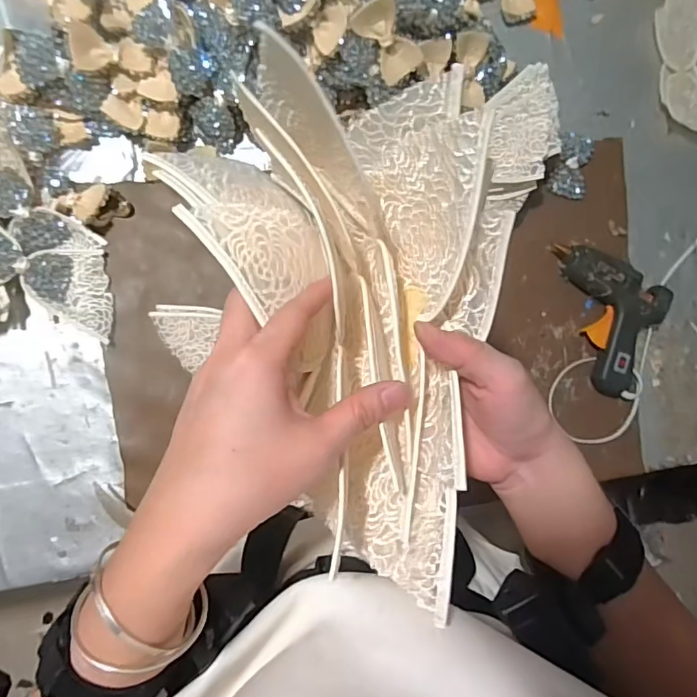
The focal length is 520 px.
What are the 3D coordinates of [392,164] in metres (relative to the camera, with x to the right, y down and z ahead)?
(0.025, -0.101, 0.287)

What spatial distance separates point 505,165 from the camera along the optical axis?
634 millimetres

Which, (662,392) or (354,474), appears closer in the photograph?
(354,474)

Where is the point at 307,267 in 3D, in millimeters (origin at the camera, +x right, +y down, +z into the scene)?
(-24, -49, 317)

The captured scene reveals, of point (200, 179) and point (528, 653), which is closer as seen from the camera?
point (528, 653)

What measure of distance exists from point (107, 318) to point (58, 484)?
204 mm

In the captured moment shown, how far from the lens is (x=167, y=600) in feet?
0.774

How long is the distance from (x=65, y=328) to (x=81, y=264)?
77 millimetres

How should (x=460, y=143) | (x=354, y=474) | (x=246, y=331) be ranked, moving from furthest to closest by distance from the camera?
(x=354, y=474) > (x=246, y=331) > (x=460, y=143)

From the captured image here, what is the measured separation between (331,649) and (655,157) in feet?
2.531

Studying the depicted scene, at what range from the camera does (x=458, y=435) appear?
0.278 metres

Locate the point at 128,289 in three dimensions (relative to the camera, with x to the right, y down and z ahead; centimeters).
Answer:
(-26.3, -7.1, 63.7)

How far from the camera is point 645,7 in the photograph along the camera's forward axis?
0.714m

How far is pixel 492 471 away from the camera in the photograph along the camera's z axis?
31.8 centimetres

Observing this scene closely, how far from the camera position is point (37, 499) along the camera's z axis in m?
0.626

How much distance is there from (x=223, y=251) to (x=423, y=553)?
0.196 m

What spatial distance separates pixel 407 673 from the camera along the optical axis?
0.262 meters

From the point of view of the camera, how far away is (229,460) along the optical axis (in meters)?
0.235

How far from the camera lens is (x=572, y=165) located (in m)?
0.704

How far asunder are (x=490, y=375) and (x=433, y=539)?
0.096 meters

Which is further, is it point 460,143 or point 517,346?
point 517,346

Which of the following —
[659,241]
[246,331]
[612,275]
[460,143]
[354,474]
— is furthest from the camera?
[659,241]

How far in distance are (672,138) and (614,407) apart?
395 mm
